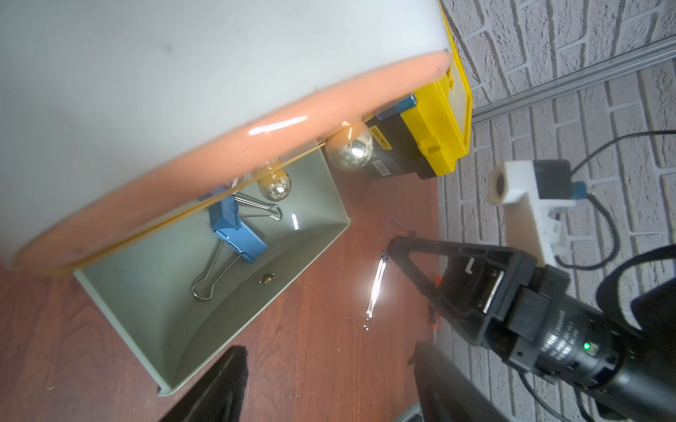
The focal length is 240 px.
the point at [244, 243] camera depth	0.257 meters
est. distance the point at [244, 243] to the point at [581, 133]	0.790 meters
the point at [576, 220] depth (from camera)	0.551 meters
camera-to-point at [352, 293] distance	0.429 meters
camera depth of the point at [281, 17]	0.049 meters
real distance the point at [576, 220] to the point at [352, 293]	0.560 meters
the point at [581, 133] depth from viewpoint	0.568 meters
